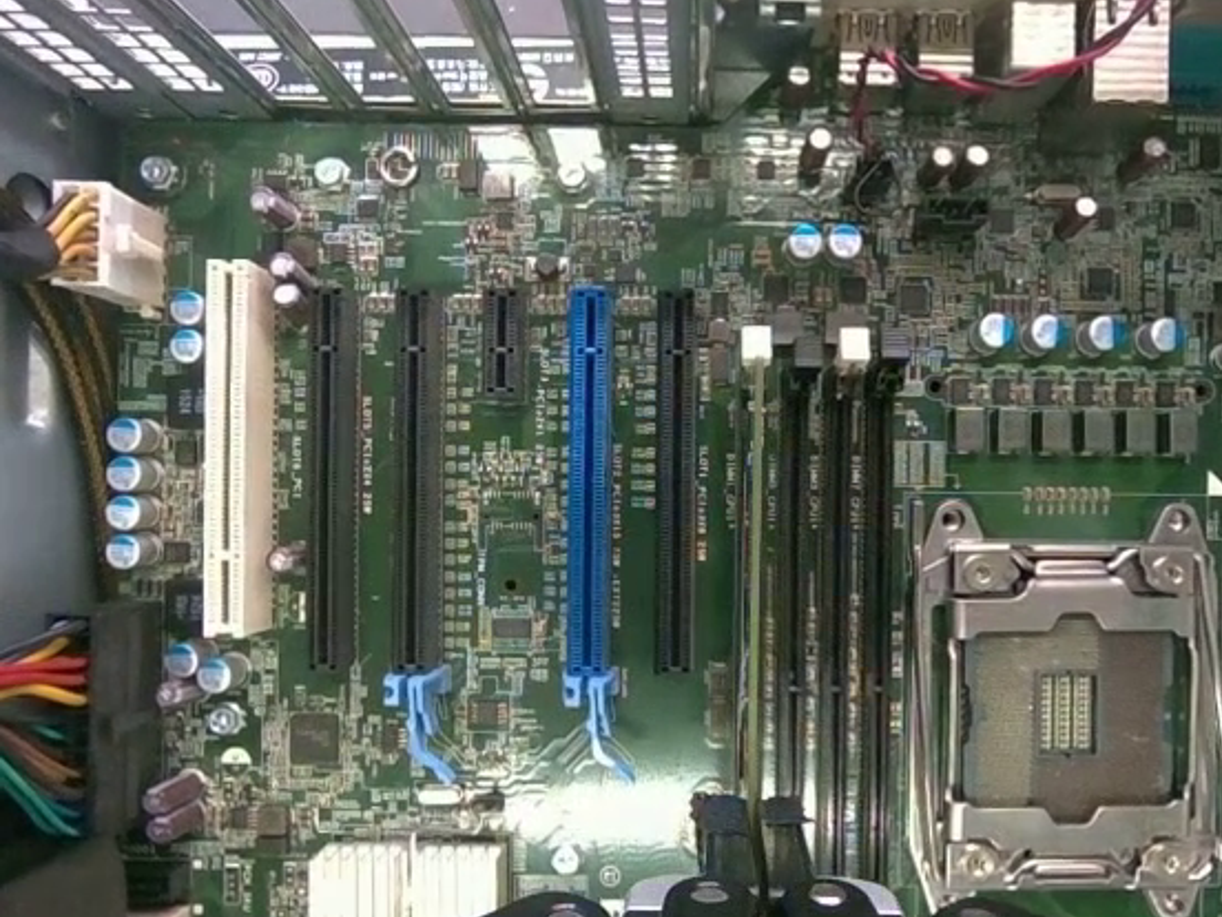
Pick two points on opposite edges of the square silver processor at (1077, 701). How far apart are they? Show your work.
Actual span ~ 8.3 cm
Edges: (1074, 887), (1081, 544)
Span in the image = sqrt((1081 - 1074)**2 + (887 - 544)**2) = 343 px
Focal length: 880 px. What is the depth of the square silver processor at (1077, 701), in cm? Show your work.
Depth = focal length * actual span / span in the image = 880 * 8.3 / 343 = 21.3 cm
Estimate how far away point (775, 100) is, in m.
0.212
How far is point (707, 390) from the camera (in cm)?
21.2
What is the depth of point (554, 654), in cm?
21.2
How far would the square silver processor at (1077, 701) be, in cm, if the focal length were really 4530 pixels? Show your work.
Depth = focal length * actual span / span in the image = 4530 * 8.3 / 343 = 109.6 cm
